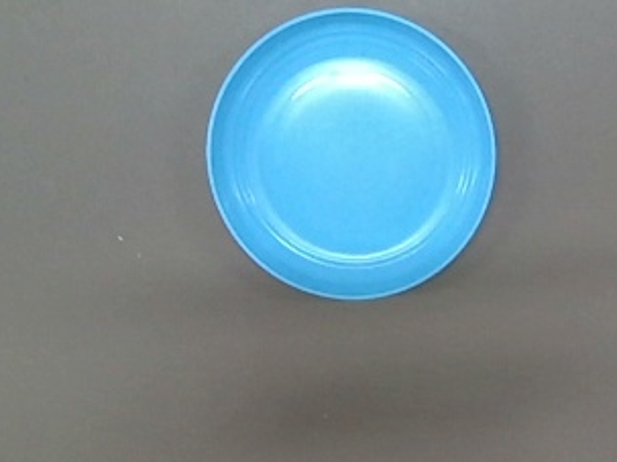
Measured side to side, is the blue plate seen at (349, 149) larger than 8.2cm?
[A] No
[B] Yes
B
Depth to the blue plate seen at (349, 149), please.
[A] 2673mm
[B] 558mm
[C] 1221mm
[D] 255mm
B
